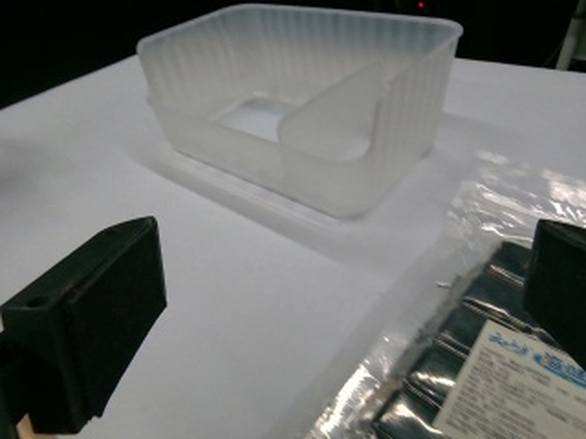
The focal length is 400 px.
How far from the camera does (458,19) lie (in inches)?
64.35

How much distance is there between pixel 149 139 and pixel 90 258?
352 millimetres

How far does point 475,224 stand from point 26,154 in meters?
0.42

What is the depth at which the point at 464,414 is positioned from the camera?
0.15 metres

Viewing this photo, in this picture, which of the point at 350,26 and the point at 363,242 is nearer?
the point at 363,242

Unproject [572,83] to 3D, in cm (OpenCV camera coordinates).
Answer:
(27.4, -13.4, 37.8)

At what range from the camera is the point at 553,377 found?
154mm

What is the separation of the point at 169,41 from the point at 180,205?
15.2 centimetres

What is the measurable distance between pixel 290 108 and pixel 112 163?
0.578 feet

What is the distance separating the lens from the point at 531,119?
335mm

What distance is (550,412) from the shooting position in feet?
0.47

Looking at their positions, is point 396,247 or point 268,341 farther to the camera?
point 396,247

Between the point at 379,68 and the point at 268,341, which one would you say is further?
the point at 379,68

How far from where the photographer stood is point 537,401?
0.487 ft

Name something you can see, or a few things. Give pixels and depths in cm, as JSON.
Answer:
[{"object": "bag", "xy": [486, 364], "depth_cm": 16.2}]

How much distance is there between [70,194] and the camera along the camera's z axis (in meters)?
0.34

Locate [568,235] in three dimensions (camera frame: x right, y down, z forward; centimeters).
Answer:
(5.7, 0.3, 7.9)

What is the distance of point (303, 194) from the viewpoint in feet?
0.90
